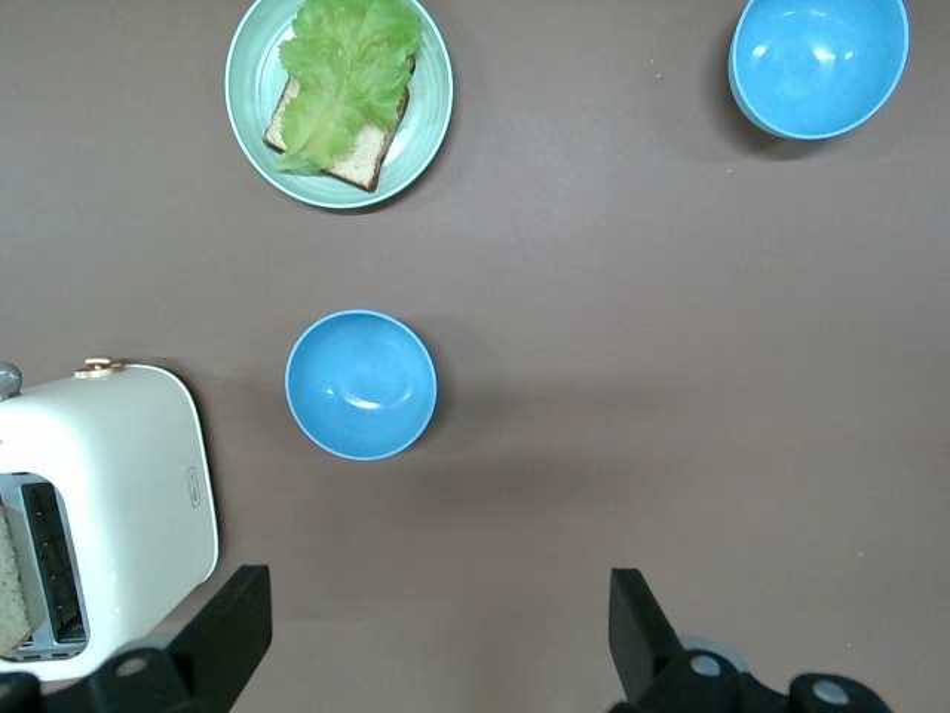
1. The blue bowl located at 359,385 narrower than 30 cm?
yes
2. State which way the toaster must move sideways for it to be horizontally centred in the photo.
right
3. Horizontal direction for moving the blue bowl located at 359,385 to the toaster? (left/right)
left
